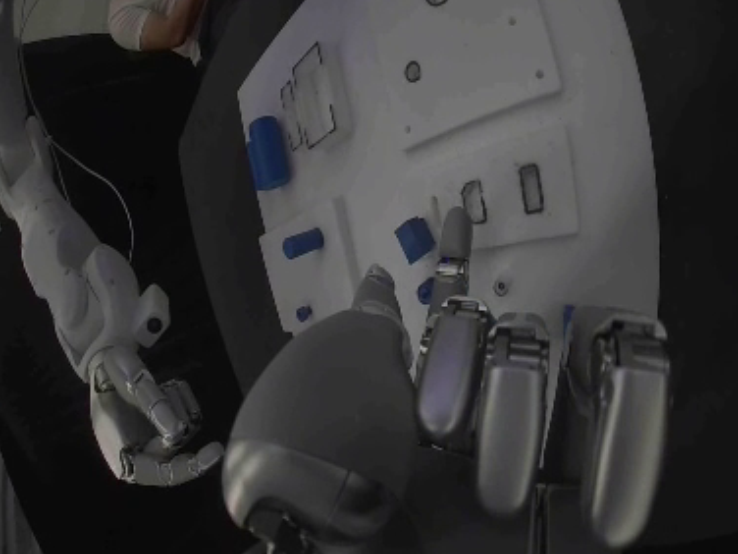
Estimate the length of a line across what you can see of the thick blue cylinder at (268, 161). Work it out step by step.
Actual size ≈ 6.0 cm
Edges: (258, 118), (275, 186)
Size in pixels = √((275 − 258)² + (186 − 118)²) = 70 px
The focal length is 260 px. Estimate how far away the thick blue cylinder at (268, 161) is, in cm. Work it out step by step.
Distance = focal length × actual size ÷ size in pixels = 260 × 6.0 ÷ 70 = 22.3 cm
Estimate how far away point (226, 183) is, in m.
0.35
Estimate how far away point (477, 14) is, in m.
0.12
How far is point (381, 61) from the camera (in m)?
0.17
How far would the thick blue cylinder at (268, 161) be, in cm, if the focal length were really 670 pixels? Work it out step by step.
Distance = focal length × actual size ÷ size in pixels = 670 × 6.0 ÷ 70 = 57.4 cm
